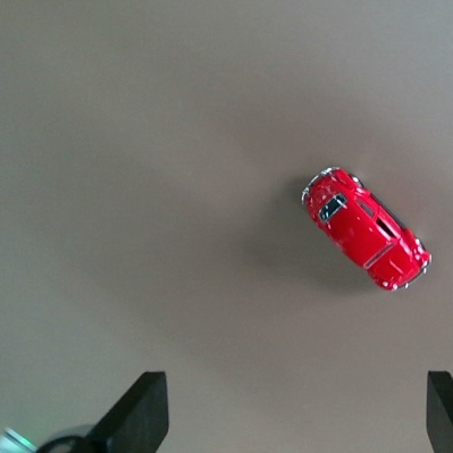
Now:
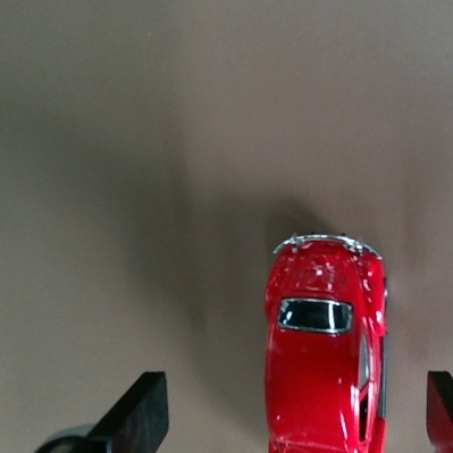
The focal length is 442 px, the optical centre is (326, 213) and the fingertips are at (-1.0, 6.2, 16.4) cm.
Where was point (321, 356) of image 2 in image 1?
[348, 217]
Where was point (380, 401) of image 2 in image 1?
[398, 220]
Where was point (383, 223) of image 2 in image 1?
[331, 156]
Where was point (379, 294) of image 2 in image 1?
[351, 179]
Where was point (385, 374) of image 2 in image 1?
[391, 208]
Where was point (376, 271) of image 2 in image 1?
[342, 172]
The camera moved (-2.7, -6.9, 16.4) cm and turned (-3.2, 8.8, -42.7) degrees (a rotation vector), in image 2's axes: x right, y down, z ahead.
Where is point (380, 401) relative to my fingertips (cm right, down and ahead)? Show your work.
Same point in image 1: (398, 220)
Lens distortion: small
With the camera's turn undone = (398, 220) rotated by (3.2, -8.8, 42.7) degrees = (321, 220)
Parallax in y = 220 - 401 = -181 px
Pixels from centre = 220 - 213 = 7 px
Depth = (focal length · move down - pixels from centre · move ahead) / parallax = (442 · (-6.9) - 7 · 16.4) / (-181) = (-3049.8 - 114.8) / (-181) = -3164.6 / (-181) = 17.5 cm
Right of the camera = (x - centre x) · depth / focal length = (380 - 326) · 17.5 / 442 = 2.1 cm
Down from the camera = (y - centre y) · depth / focal length = (401 - 213) · 17.5 / 442 = 7.4 cm
From the fingertips = (right, down, depth) - fingertips = (2.1, 7.4, 17.5) - (-1.0, 6.2, 16.4) = (3.1, 1.2, 1.1) cm
Between the fingers? maybe
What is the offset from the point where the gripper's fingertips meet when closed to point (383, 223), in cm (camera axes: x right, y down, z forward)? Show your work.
Same point in image 1: (331, 156)
Lens distortion: small
With the camera's turn undone = (331, 156) rotated by (3.2, -8.8, 42.7) degrees = (315, 127)
Parallax in y = 127 - 223 = -96 px
Pixels from centre = 127 - 213 = -86 px
Depth = (focal length · move down - pixels from centre · move ahead) / parallax = (442 · (-6.9) - (-86) · 16.4) / (-96) = (-3049.8 - (-1410.4)) / (-96) = -1639.4 / (-96) = 17.1 cm
Right of the camera = (x - centre x) · depth / focal length = (383 - 326) · 17.1 / 442 = 2.2 cm
Down from the camera = (y - centre y) · depth / focal length = (223 - 213) · 17.1 / 442 = 0.4 cm
From the fingertips = (right, down, depth) - fingertips = (2.2, 0.4, 17.1) - (-1.0, 6.2, 16.4) = (3.2, -5.8, 0.7) cm
Between the fingers? no
